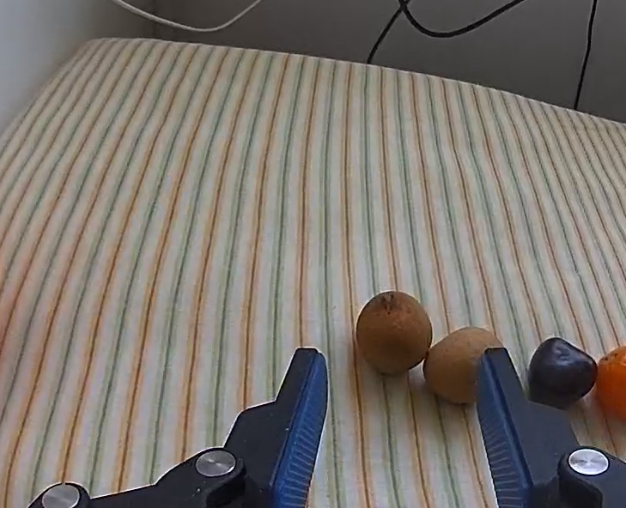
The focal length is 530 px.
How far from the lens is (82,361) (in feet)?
0.540

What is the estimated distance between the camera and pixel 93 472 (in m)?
0.140

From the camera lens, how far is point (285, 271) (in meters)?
0.199

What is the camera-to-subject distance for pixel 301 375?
108 mm

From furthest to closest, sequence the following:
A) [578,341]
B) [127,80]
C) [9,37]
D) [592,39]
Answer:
[592,39] > [127,80] > [9,37] > [578,341]

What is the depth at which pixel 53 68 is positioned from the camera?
0.273m

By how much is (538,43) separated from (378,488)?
40.2 centimetres

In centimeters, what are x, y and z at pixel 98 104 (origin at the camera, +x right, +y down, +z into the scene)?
(-11.3, -7.5, 25.1)

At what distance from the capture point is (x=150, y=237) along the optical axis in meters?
0.201

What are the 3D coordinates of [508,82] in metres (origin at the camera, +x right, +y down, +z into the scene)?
(0.174, -0.155, 0.437)

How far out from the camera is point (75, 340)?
169mm

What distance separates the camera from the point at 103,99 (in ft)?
0.831

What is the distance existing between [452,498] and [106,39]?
0.304 m

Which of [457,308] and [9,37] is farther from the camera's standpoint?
[9,37]

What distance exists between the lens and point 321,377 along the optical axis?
0.112 metres

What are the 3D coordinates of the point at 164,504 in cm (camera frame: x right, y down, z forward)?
(-2.4, 3.8, 7.2)

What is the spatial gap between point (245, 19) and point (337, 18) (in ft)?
0.257

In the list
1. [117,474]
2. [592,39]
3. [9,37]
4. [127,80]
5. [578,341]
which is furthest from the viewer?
[592,39]

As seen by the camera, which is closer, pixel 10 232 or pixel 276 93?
pixel 10 232

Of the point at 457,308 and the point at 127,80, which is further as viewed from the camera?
the point at 127,80

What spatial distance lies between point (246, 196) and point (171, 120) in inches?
2.52

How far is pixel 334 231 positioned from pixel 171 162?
0.080 metres

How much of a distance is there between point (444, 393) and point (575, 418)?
0.053 metres
